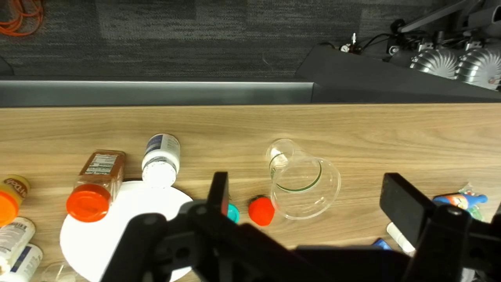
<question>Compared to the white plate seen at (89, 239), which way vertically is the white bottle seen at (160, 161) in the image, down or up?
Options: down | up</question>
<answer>up</answer>
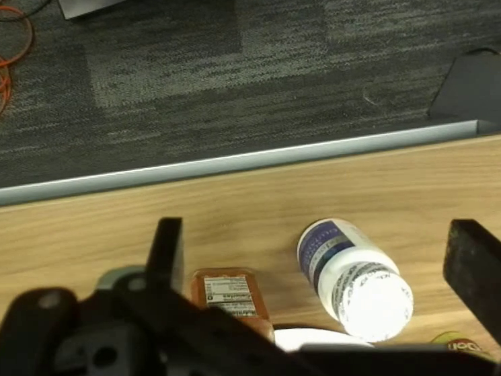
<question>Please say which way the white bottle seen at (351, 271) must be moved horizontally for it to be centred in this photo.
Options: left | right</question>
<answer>left</answer>
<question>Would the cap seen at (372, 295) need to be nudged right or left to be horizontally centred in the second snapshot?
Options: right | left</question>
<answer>left</answer>
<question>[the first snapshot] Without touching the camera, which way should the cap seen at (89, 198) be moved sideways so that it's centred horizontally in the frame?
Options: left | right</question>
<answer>right</answer>
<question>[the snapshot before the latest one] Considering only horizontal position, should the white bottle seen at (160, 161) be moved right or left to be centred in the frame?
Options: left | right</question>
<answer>right</answer>
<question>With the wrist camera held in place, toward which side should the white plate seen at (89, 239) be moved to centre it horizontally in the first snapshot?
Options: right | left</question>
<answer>right</answer>
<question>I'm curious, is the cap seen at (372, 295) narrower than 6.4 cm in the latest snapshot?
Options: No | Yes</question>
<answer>Yes</answer>
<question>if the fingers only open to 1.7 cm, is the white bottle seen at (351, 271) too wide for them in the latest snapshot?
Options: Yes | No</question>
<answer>Yes</answer>
